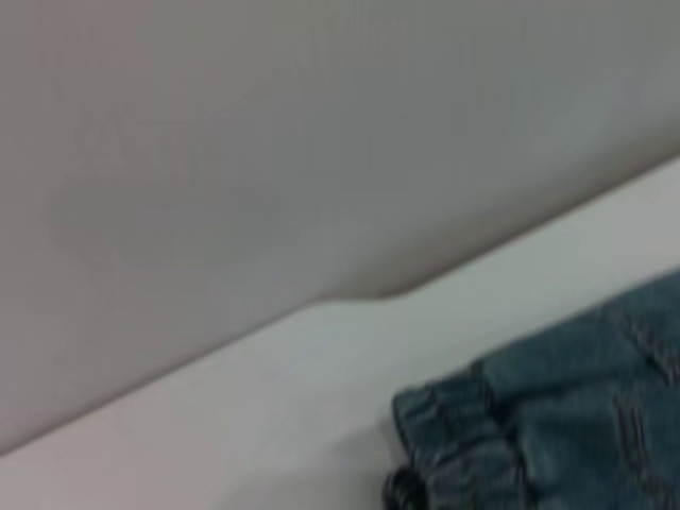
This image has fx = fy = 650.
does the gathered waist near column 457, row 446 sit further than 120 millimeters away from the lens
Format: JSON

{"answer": true}

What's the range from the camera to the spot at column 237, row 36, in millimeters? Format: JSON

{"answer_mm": 243}

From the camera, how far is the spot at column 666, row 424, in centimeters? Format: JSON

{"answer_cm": 27.8}

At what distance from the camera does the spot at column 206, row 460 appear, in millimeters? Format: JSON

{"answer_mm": 315}

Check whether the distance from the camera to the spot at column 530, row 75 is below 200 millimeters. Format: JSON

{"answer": false}

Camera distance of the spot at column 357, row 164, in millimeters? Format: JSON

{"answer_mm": 314}

